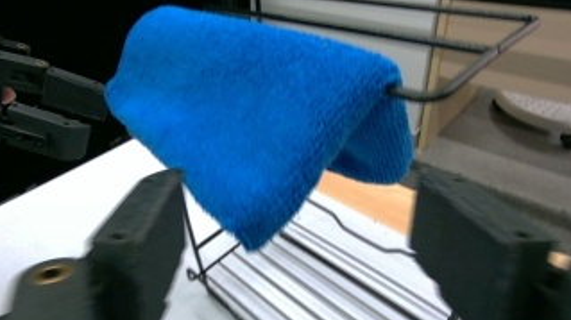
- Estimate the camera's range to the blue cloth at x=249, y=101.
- 0.153 metres
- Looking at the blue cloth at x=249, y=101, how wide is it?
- 0.082 metres
